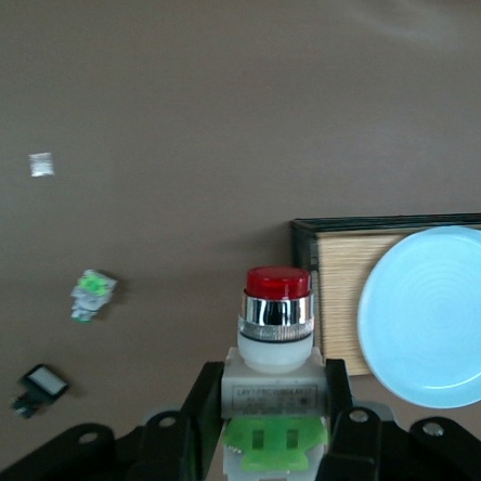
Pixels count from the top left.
depth of the red button - 15.0 centimeters
true length of the red button - 2.3 centimeters
